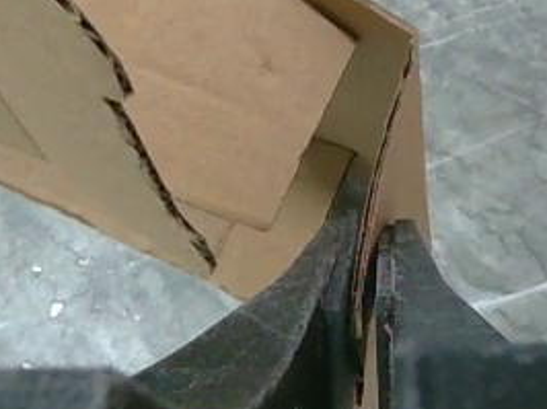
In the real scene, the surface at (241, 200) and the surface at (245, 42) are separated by 1.3 in, point to point.
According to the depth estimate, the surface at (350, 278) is 4.8 in from the camera.
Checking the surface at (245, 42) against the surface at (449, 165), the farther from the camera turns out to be the surface at (449, 165).
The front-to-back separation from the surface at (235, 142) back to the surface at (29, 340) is 3.2 in.
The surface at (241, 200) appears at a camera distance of 6.6 in.
